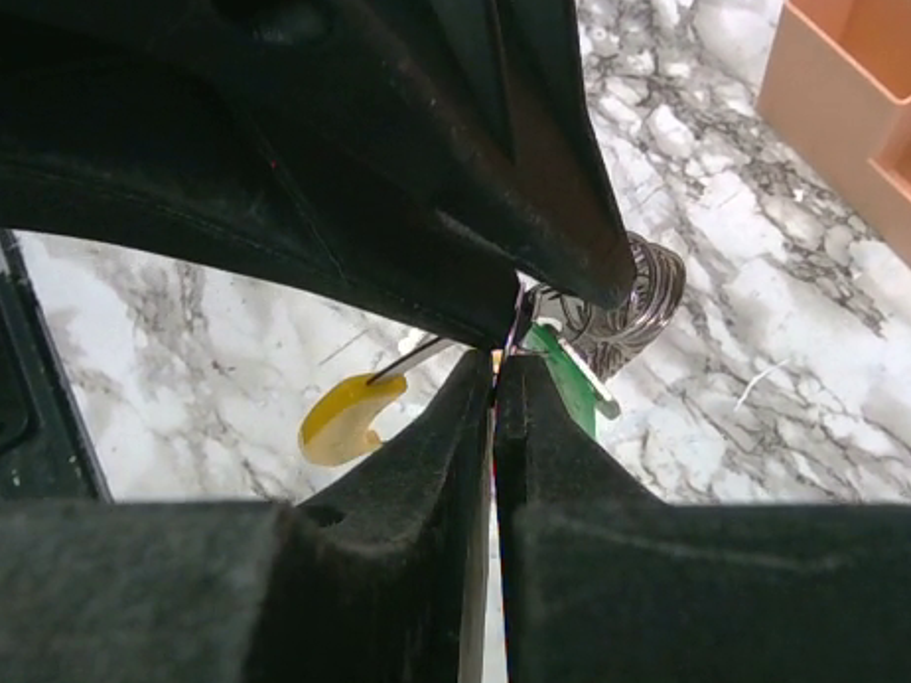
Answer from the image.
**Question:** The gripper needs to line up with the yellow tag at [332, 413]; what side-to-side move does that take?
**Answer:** Estimate: 3.6 centimetres to the left.

